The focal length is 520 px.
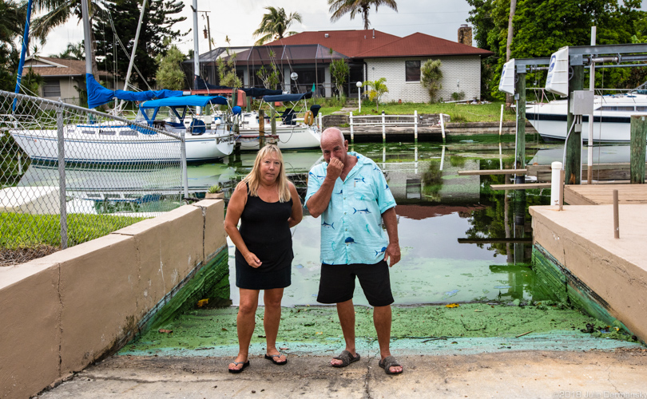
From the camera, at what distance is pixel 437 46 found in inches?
1503

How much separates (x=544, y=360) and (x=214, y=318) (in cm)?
353

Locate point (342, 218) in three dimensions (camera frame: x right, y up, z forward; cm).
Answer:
(13, -13, 370)

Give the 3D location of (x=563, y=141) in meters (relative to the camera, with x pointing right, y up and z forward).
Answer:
(11.50, 2.77, 25.11)

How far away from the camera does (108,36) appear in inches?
1693

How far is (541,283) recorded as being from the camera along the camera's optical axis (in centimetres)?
694

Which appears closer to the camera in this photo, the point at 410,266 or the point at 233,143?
the point at 410,266

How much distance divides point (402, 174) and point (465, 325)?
13.1 meters

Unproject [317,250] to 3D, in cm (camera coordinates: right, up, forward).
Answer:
(-10, -86, 887)

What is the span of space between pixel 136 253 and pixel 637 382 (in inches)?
155

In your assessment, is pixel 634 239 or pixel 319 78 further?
pixel 319 78

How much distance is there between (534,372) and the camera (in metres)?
3.45

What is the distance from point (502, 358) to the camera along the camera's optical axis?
3.76 meters

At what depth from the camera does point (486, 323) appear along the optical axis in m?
5.43

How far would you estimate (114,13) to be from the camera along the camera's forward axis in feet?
142

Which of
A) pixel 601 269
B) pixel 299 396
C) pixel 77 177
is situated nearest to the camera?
pixel 299 396

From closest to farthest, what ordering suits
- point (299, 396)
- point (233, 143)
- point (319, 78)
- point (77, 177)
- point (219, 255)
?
point (299, 396)
point (77, 177)
point (219, 255)
point (233, 143)
point (319, 78)

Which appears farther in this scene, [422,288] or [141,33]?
[141,33]

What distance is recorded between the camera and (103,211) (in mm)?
6465

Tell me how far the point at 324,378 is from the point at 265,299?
76 cm

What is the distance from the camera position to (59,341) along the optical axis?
11.3 feet

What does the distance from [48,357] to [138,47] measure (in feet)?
148

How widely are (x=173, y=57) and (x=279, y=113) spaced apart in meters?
10.6
